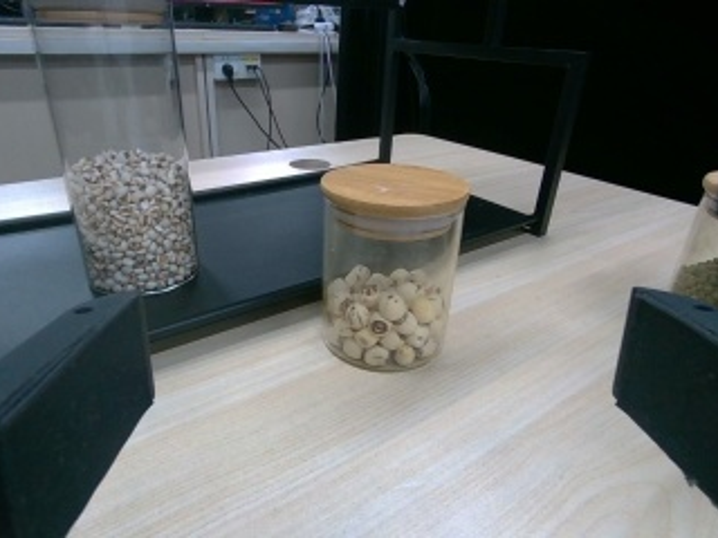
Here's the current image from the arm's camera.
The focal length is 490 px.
(1) Pixel 452,507 to pixel 256,28, how far?
A) 1.988 metres
B) 3.506 metres
C) 0.639 metres
D) 1.127 metres
Solution: A
(2) Depth check: which is nearer the camera, the short jar @ 389,267 or pixel 299,142?
A) pixel 299,142
B) the short jar @ 389,267
Solution: B
(3) between pixel 216,30 and pixel 84,209 which is further from camera
A) pixel 84,209
B) pixel 216,30
Solution: B
(4) Ranking pixel 452,507 and pixel 701,319 by distance from the camera, which comes out farther?
A) pixel 452,507
B) pixel 701,319
Solution: A
(5) Check whether pixel 256,28 lies at a greater depth than pixel 339,489.
A) No
B) Yes
Solution: B
